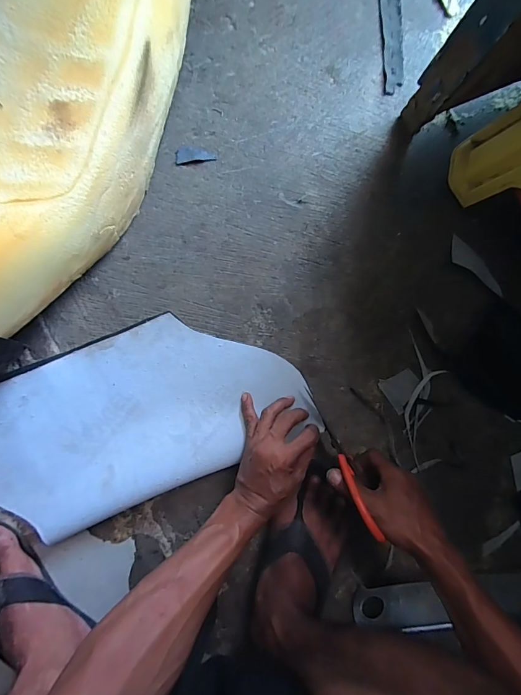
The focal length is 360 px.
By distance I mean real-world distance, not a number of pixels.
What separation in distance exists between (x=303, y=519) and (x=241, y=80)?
0.622 metres

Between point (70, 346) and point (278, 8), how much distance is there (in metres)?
0.567

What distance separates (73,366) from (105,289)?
0.115m

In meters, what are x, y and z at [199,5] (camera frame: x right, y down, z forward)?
(-0.086, -0.486, 0.488)

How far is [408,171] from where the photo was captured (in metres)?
0.520

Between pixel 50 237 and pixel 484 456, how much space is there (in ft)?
2.140

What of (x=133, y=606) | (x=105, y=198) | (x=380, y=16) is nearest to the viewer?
(x=133, y=606)

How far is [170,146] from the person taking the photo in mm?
504

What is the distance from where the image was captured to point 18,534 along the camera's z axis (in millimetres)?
501

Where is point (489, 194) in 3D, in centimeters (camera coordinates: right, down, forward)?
(30.7, -20.4, 45.7)

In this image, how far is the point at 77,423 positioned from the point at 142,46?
0.469 meters

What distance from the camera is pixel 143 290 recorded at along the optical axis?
0.514 metres

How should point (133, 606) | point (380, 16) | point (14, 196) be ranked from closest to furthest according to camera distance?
point (133, 606) → point (14, 196) → point (380, 16)

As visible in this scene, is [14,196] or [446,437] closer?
[14,196]

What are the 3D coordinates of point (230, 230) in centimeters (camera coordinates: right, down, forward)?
(-4.3, -16.9, 51.3)

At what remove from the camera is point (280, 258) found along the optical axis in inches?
20.44

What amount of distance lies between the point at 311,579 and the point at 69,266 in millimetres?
503

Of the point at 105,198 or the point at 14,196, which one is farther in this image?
the point at 105,198

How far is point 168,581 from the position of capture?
35.8cm

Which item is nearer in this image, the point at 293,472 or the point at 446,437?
the point at 293,472

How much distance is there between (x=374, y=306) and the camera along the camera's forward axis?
525 mm

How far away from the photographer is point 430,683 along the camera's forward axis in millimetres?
237

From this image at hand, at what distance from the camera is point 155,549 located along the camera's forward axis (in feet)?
1.738
